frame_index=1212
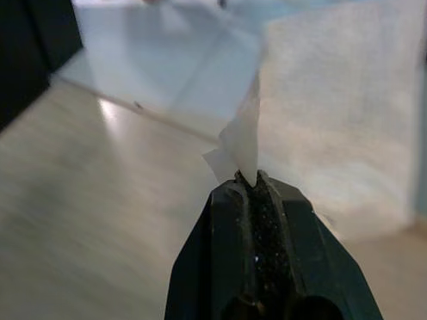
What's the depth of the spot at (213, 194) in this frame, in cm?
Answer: About 8.5 centimetres.
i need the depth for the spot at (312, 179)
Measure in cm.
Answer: About 11.9 centimetres.
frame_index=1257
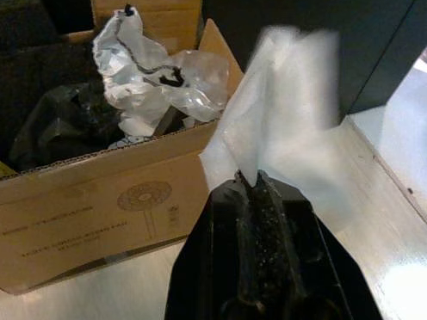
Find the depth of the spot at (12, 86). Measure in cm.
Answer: About 42.2 centimetres.
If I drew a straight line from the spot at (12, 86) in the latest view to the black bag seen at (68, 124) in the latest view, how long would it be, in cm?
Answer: About 7.8 centimetres.
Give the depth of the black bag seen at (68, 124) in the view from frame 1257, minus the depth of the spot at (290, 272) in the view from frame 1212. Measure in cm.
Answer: 40.0 centimetres.
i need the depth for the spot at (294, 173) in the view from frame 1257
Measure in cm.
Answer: About 12.6 centimetres.
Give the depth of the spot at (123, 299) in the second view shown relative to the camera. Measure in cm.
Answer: About 53.2 centimetres.
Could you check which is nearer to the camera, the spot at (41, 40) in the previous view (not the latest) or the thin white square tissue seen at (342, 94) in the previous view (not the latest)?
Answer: The thin white square tissue seen at (342, 94) in the previous view (not the latest).
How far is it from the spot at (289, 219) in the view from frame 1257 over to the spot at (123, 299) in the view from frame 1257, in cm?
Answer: About 52.4 centimetres.
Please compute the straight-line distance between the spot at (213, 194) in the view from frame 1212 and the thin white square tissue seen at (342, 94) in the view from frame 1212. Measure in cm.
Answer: About 6.2 centimetres.
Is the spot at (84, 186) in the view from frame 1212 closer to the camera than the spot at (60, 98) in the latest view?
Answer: No.
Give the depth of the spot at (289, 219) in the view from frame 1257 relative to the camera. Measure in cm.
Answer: About 7.4 centimetres.
